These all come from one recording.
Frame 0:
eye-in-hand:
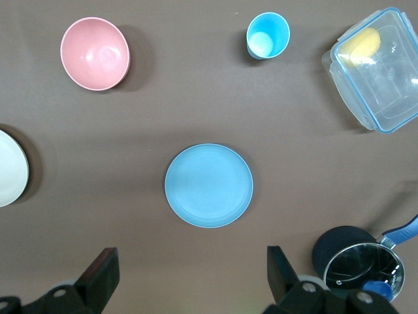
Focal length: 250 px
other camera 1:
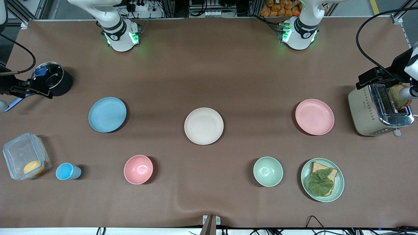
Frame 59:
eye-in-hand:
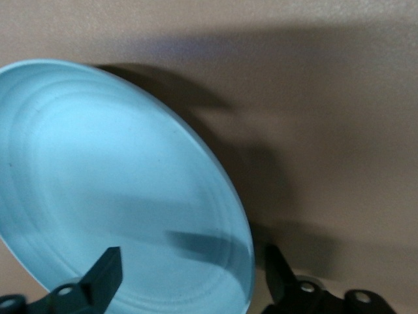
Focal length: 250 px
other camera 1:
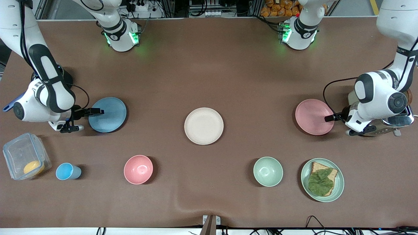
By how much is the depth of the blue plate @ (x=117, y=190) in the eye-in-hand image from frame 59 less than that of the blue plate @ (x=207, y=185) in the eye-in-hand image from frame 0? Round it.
17 in
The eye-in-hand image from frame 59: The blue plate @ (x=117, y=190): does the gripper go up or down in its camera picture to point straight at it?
Up
